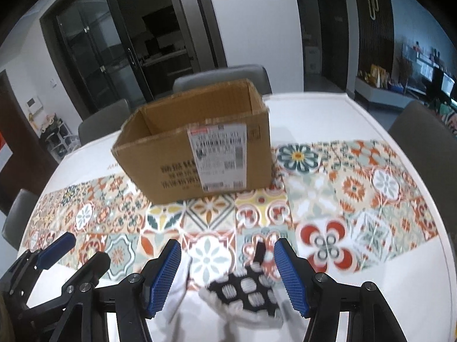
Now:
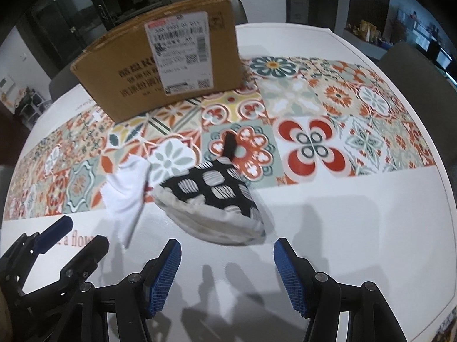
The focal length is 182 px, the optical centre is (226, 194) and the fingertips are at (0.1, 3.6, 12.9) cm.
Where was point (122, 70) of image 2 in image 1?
[164, 167]
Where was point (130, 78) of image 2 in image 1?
[171, 174]
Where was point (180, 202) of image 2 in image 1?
[224, 305]
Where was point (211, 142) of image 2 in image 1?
[244, 245]
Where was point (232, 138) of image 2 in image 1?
[263, 245]
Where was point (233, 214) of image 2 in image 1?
[262, 316]
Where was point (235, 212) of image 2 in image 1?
[264, 314]
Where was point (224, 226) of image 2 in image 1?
[255, 323]
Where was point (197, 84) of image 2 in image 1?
[232, 185]
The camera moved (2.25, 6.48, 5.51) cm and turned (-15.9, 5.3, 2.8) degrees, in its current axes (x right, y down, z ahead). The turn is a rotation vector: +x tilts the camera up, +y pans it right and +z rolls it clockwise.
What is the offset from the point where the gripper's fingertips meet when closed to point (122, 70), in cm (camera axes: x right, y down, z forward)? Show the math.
Match in image 1: (164, 167)
Lens distortion: too large to triangulate
Estimated depth ≈ 17.2 cm
Right of the camera ≈ -14.2 cm
Down from the camera ≈ -16.7 cm
From the fingertips = (right, down, depth) − fingertips = (-14.2, -16.7, 17.2) − (0.1, 3.6, 12.9) = (-14.3, -20.3, 4.3) cm
Is that point where the fingertips would close? no
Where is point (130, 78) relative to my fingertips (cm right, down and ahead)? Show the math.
Match in image 1: (171, 174)
Lens distortion: too large to triangulate
Estimated depth ≈ 18.9 cm
Right of the camera ≈ -13.5 cm
Down from the camera ≈ -16.3 cm
From the fingertips = (right, down, depth) − fingertips = (-13.5, -16.3, 18.9) − (0.1, 3.6, 12.9) = (-13.6, -19.9, 6.0) cm
Is that point where the fingertips would close? no
